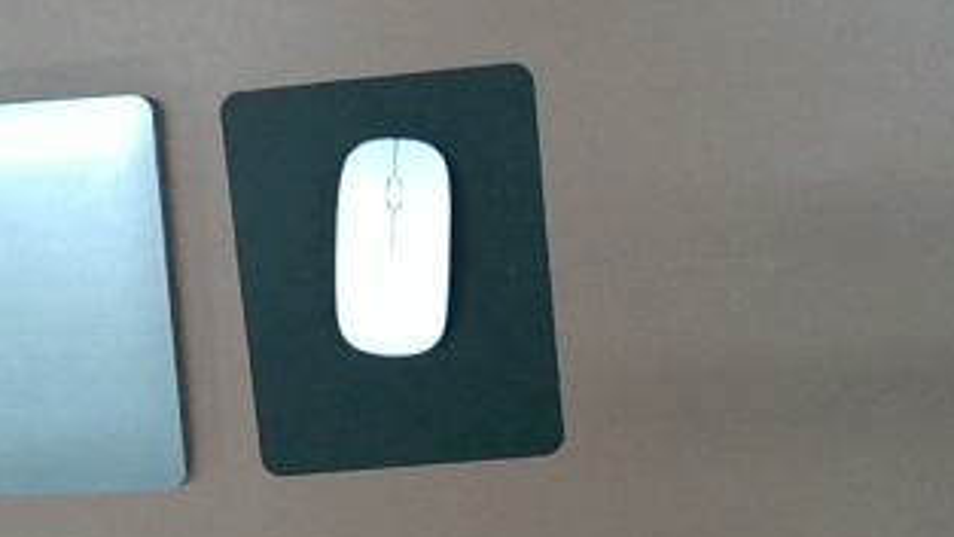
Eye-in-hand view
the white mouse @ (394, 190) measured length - 11.3 cm.
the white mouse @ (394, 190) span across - 5.8 cm.
